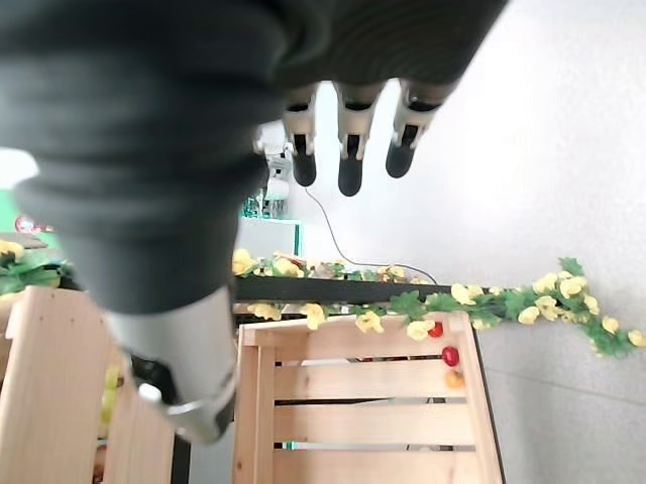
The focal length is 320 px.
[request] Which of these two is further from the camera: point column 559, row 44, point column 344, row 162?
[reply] Point column 559, row 44 sits farther back.
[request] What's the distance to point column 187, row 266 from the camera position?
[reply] 6.9 cm, roughly.
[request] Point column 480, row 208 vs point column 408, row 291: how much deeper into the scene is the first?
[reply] About 43.4 cm further away.
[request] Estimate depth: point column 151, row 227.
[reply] 6.1 cm.
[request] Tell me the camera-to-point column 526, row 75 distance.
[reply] About 82.8 cm.
